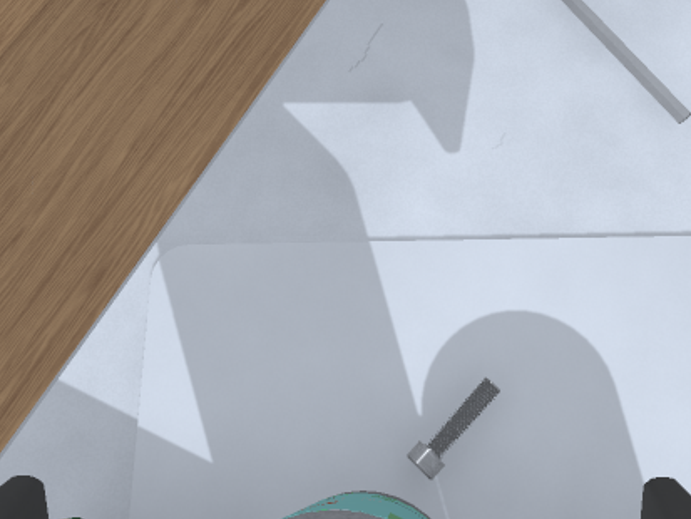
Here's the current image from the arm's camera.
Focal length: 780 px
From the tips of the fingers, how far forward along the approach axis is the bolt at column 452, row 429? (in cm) About 8.1cm, forward only.
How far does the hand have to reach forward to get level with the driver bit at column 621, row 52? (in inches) Estimated 5.8in.
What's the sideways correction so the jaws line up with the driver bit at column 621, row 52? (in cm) Approximately 7.8cm to the right.
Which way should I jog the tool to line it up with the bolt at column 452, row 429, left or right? Right, no doubt.
